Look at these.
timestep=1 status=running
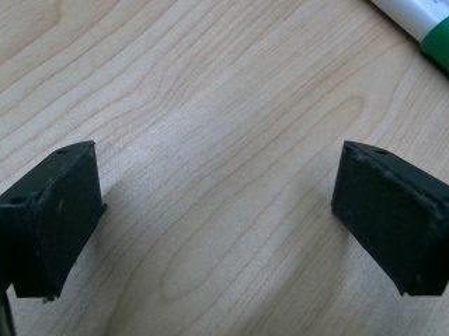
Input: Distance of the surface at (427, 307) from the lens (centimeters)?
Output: approximately 9.5 centimetres
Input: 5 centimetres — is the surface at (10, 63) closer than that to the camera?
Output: no
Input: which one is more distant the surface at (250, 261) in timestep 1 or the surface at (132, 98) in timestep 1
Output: the surface at (132, 98) in timestep 1
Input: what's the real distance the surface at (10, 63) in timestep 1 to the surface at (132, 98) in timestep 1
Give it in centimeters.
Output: approximately 5.5 centimetres
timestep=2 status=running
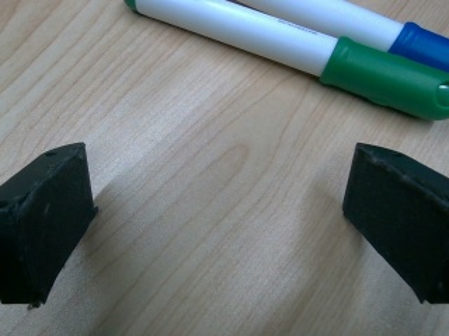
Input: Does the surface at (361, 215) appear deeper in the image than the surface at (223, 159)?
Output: no
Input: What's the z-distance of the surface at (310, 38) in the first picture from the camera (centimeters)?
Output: approximately 13.7 centimetres
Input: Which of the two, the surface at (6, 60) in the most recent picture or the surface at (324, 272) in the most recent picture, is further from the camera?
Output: the surface at (6, 60) in the most recent picture
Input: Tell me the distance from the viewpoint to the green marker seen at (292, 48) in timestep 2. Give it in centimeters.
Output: approximately 11.5 centimetres
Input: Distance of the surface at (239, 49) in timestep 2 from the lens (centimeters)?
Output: approximately 12.9 centimetres
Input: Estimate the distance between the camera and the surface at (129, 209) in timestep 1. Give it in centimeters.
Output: approximately 9.9 centimetres
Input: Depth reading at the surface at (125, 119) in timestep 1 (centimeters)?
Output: approximately 11.2 centimetres
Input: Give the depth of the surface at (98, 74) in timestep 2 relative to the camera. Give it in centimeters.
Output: approximately 11.7 centimetres
